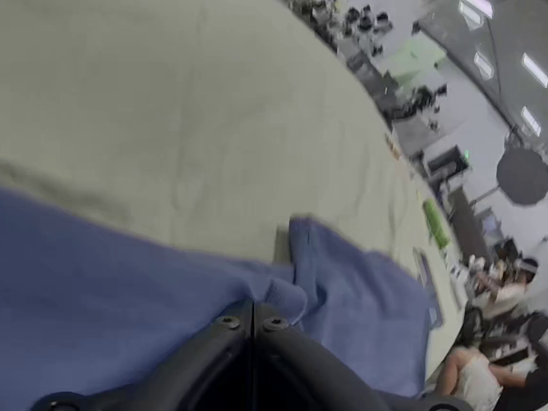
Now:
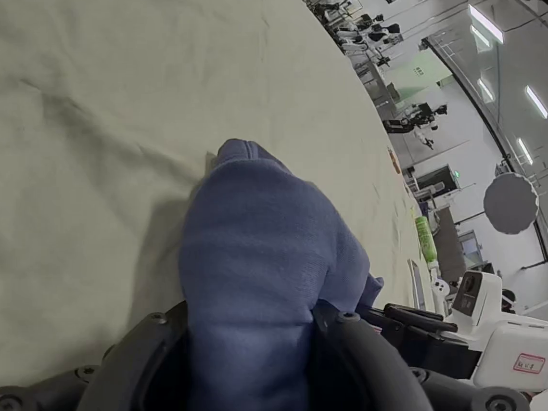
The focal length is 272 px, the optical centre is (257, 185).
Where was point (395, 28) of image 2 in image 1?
[383, 16]
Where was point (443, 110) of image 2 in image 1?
[443, 91]
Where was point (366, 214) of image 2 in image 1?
[344, 206]
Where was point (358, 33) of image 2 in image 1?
[347, 27]
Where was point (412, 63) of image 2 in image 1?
[405, 48]
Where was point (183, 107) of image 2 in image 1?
[46, 106]
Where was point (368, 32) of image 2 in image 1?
[357, 24]
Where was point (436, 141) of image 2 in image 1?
[440, 123]
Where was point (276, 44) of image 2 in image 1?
[215, 33]
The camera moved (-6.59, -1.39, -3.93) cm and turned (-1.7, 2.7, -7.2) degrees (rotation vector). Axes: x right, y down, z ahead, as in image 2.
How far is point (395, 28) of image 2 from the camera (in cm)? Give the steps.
In image 1: (383, 16)
Lens distortion: too large to triangulate
Estimated depth: about 414.8 cm
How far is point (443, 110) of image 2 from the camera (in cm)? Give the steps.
In image 1: (443, 91)
Lens distortion: too large to triangulate
Estimated depth: about 377.3 cm
